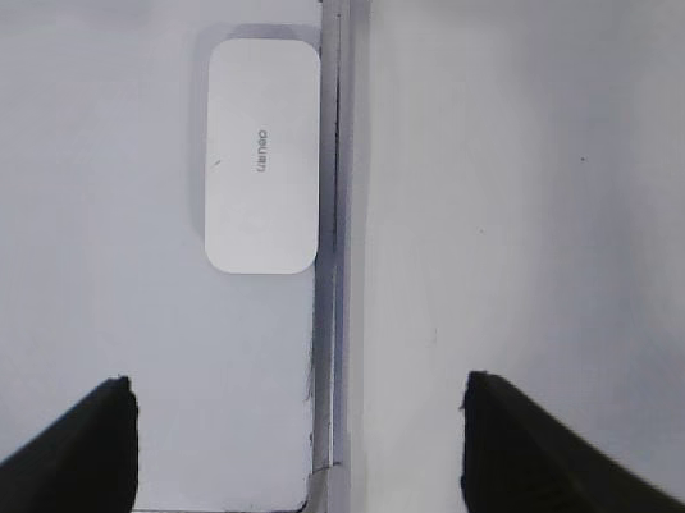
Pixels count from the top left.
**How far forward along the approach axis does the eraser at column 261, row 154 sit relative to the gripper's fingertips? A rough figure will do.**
10 inches.

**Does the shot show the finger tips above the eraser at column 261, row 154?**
No.

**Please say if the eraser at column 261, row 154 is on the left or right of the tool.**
Left.

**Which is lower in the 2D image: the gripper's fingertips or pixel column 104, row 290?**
The gripper's fingertips.

